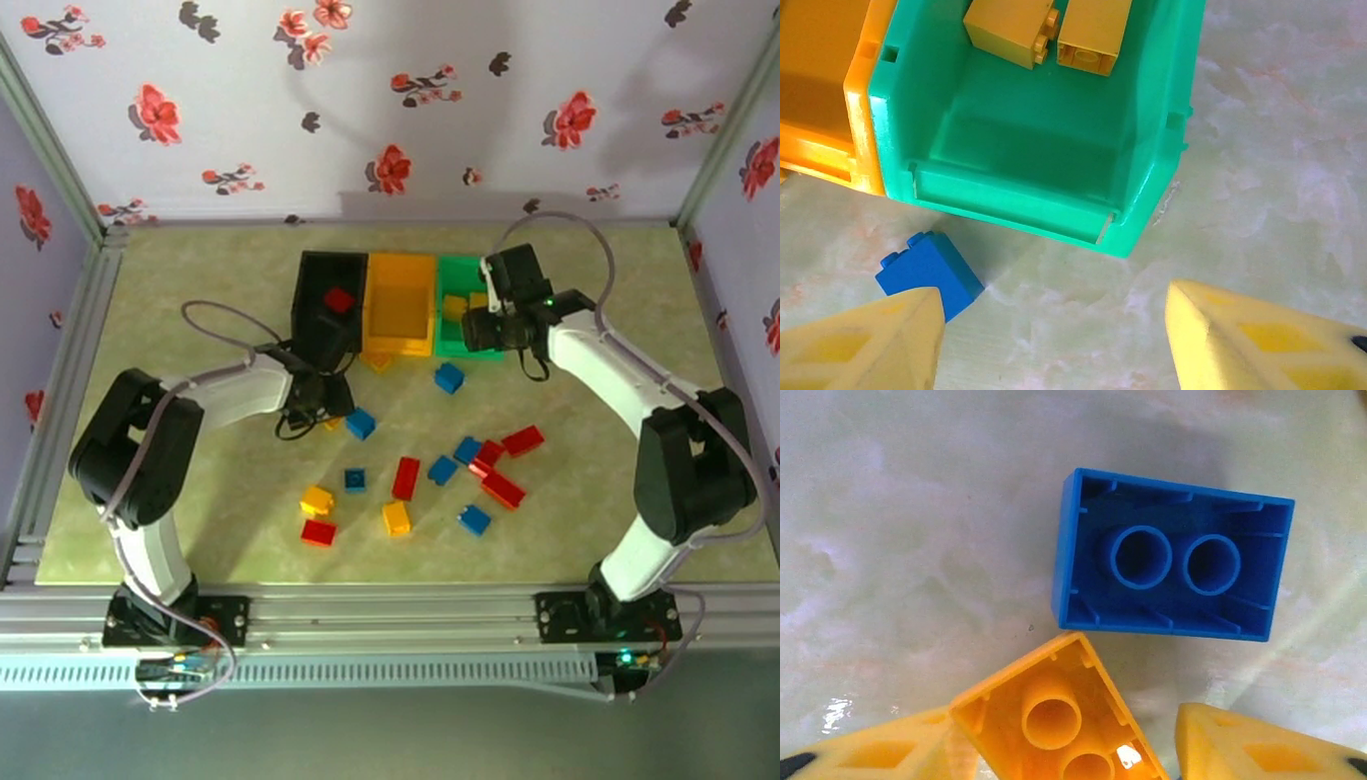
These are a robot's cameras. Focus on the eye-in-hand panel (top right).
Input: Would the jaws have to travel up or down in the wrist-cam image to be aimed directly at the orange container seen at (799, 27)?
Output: up
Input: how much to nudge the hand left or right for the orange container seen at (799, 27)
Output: 15.2 centimetres to the left
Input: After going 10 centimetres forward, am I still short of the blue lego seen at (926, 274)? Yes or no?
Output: no
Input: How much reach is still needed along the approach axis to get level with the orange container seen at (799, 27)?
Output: 17.8 centimetres
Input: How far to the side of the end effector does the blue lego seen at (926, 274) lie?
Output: 5.8 centimetres to the left
